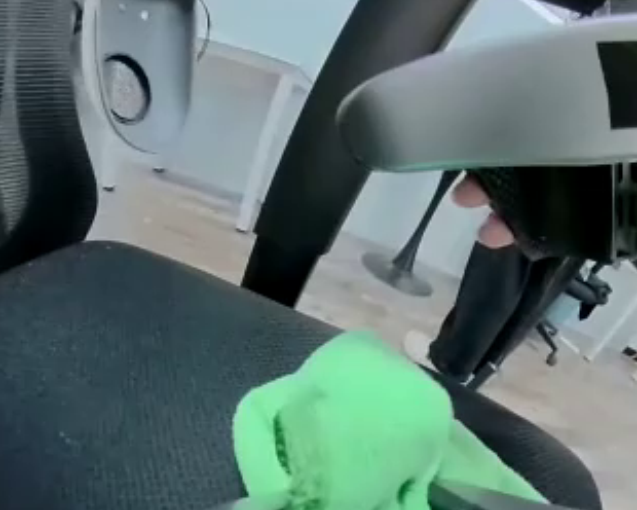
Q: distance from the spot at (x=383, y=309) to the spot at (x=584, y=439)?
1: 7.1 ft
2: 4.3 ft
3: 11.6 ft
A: 2
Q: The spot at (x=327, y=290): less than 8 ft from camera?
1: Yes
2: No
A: 1
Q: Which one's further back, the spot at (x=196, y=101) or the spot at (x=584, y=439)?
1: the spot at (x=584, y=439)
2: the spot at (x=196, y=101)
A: 2
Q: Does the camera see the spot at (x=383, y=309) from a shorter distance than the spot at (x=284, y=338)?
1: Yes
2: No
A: 2
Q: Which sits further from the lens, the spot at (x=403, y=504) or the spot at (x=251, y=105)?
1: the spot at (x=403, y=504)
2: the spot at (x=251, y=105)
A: 2
